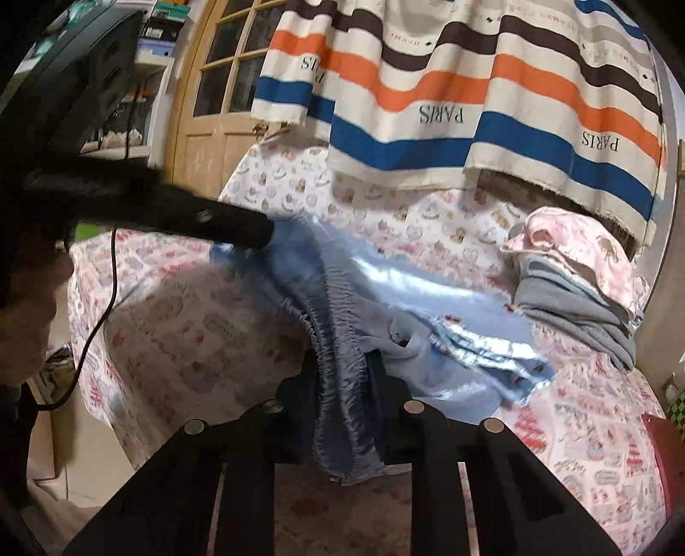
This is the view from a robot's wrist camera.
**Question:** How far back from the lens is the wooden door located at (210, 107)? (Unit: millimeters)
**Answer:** I'd estimate 877 millimeters.

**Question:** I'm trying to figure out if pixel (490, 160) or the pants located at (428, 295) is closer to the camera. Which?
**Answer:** Should be the pants located at (428, 295).

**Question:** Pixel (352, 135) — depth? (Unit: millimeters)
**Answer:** Depth: 446 millimeters.

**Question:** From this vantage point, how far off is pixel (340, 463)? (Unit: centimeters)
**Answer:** Roughly 9 centimeters from the viewpoint.

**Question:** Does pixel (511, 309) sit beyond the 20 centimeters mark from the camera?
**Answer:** yep

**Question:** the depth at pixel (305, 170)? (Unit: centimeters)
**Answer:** About 60 centimeters from the camera.

